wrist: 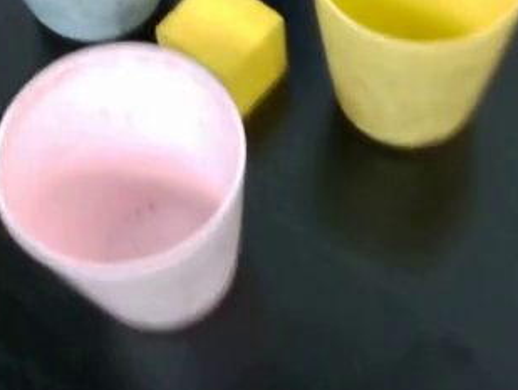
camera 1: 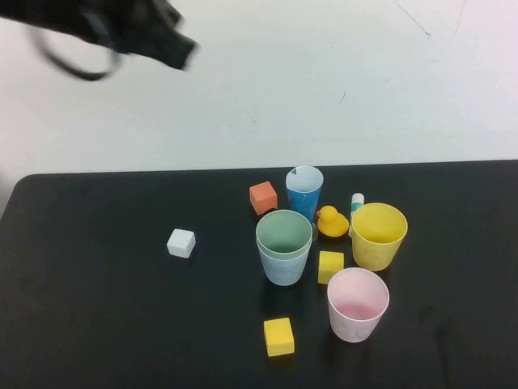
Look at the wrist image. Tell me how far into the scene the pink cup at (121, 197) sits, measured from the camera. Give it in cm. 39.6
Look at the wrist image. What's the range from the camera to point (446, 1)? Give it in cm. 43.8
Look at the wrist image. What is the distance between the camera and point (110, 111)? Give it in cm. 36.2
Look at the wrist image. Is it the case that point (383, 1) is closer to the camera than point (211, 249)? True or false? False.
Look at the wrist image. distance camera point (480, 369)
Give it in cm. 39.3
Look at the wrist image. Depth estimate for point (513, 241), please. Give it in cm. 41.5
